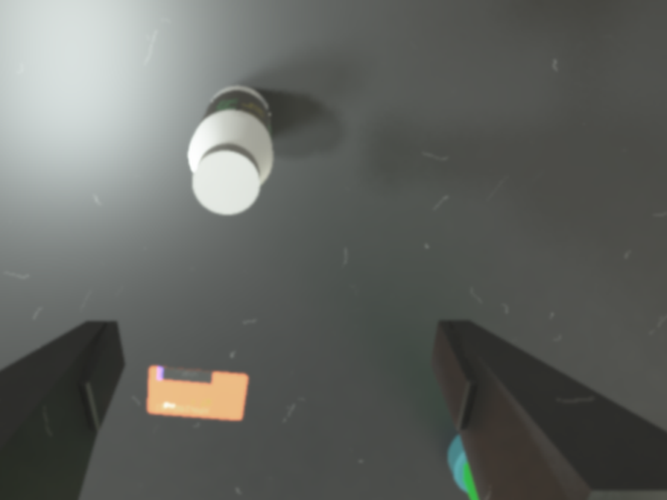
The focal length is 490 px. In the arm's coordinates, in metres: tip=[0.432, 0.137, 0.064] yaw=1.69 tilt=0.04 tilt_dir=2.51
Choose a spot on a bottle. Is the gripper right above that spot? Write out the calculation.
Bottle: pixel (230, 160)
Where the gripper would land: (268, 159)
Error right in the picture ≈ -0.017 m
Error up in the picture ≈ 0.010 m
Picture right, in the arm's axes = (cos(yaw), sin(yaw)) = (cos(1.69), sin(1.69)) = (-0.119, 0.993)
Picture up, in the arm's axes = (-sin(yaw), cos(yaw)) = (-0.993, -0.119)
Move = error right · picture right + error up · picture up = -0.017 · (-0.119, 0.993) + 0.010 · (-0.993, -0.119) = (-0.008, -0.018) m
Target = tip + move = (0.432, 0.137) + (-0.008, -0.018) = (0.424, 0.119) m
Length of the move = √((-0.008)² + (-0.018)²) = 0.01970 m
Lined up (within 0.02 m)? 0.01970 < 0.02, so yes
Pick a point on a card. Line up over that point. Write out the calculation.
Card: pixel (196, 392)
Where the gripper would land: (268, 159)
Error right in the picture ≈ -0.066 m
Error up in the picture ≈ -0.247 m
Picture right, in the arm's axes = (cos(yaw), sin(yaw)) = (cos(1.69), sin(1.69)) = (-0.119, 0.993)
Picture up, in the arm's axes = (-sin(yaw), cos(yaw)) = (-0.993, -0.119)
Move = error right · picture right + error up · picture up = -0.066 · (-0.119, 0.993) + (-0.247) · (-0.993, -0.119) = (0.253, -0.036) m
Target = tip + move = (0.432, 0.137) + (0.253, -0.036) = (0.685, 0.101) m
Length of the move = √(0.253² + (-0.036)²) = 0.256 m
Already lined up (within 0.02 m)? 0.256 ≥ 0.02, so no
